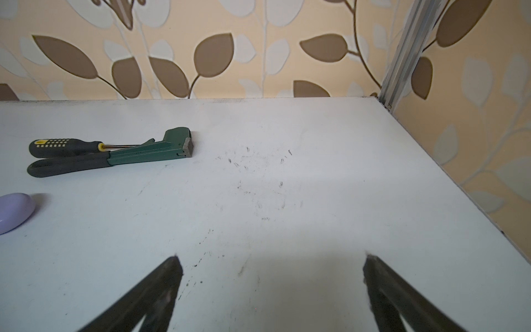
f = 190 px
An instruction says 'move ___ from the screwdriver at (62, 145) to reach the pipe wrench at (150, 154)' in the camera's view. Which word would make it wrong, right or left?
left
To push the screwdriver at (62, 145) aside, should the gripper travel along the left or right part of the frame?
left
